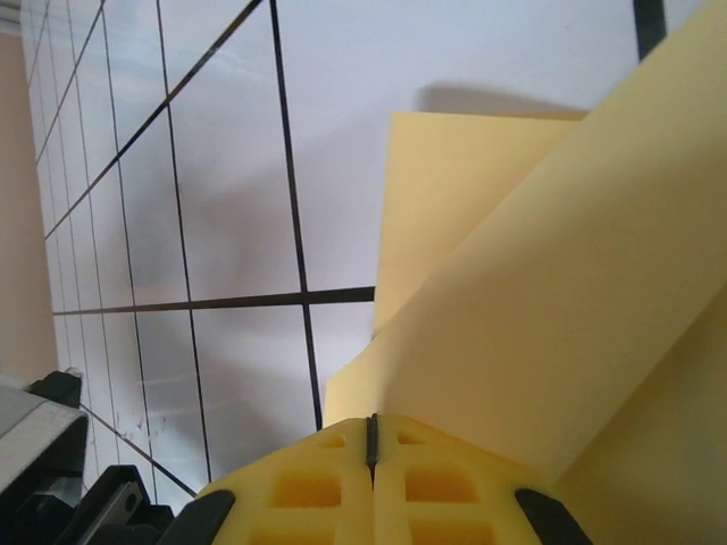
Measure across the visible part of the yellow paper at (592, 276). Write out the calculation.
True span ~ 3.1 cm
Edge pixels: (508, 196), (668, 348)
Apparent span = sqrt((668 - 508)**2 + (348 - 196)**2) = 221 px
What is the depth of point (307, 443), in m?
0.078
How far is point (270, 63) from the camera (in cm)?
14.5
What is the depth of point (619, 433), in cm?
7.4
